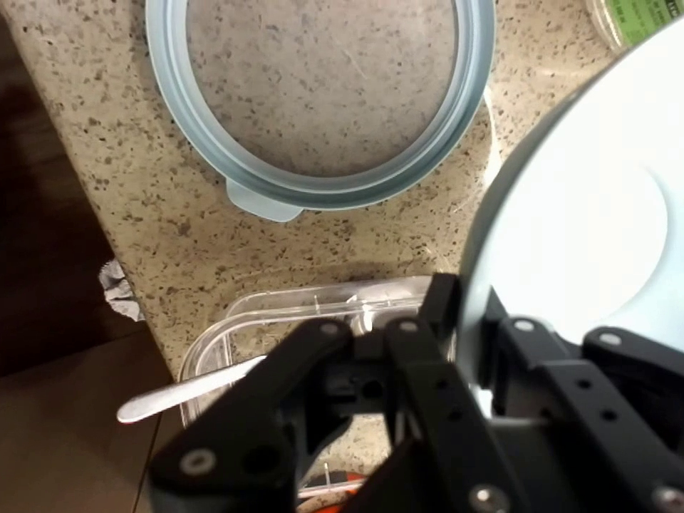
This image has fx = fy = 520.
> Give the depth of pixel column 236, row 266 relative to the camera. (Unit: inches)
13.1
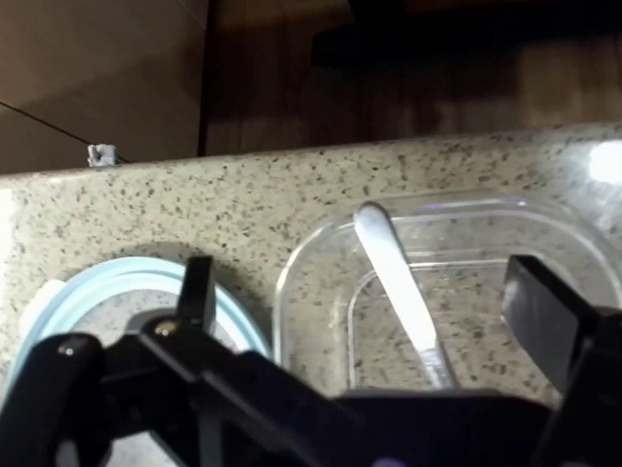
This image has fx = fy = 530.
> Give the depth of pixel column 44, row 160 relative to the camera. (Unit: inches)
30.7
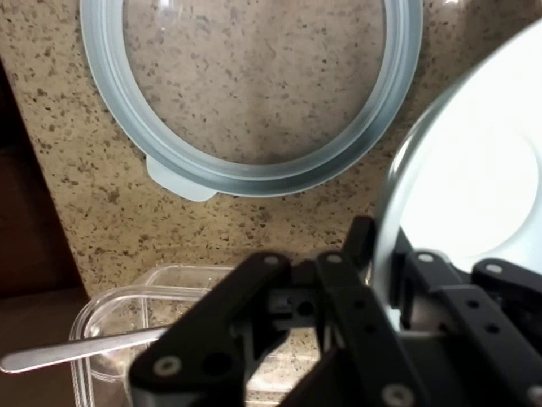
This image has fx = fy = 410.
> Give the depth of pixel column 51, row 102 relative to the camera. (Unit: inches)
10.5
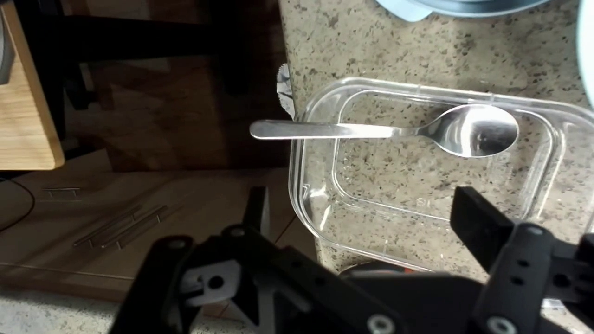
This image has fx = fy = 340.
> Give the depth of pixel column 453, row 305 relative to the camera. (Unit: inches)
3.4
